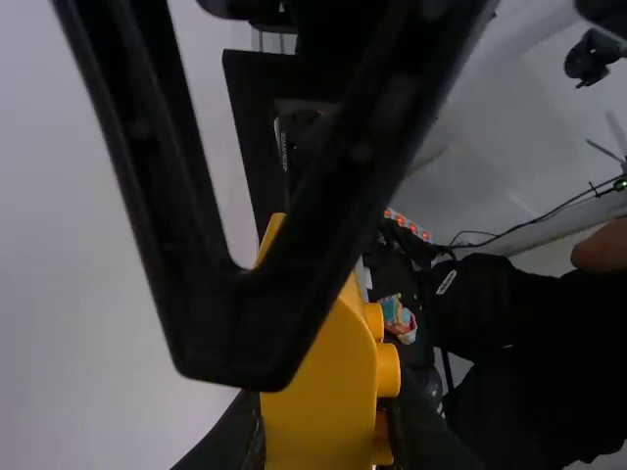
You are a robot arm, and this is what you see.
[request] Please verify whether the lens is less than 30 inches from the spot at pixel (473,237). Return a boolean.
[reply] false
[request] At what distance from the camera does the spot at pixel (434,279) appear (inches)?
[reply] 27.3 inches
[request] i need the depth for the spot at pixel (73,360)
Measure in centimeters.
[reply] 24.0 centimeters
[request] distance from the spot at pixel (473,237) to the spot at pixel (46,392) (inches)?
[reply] 54.9 inches
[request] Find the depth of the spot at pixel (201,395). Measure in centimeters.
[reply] 29.1 centimeters
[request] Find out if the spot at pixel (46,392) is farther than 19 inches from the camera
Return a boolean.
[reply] false
